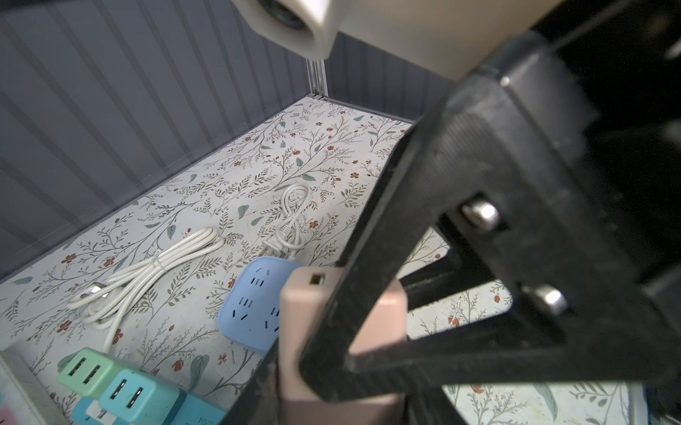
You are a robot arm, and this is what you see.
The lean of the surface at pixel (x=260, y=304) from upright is 88 deg.
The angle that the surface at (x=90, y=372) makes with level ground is 5 deg.
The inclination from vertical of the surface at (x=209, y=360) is 90 deg.
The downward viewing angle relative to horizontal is 47 deg.
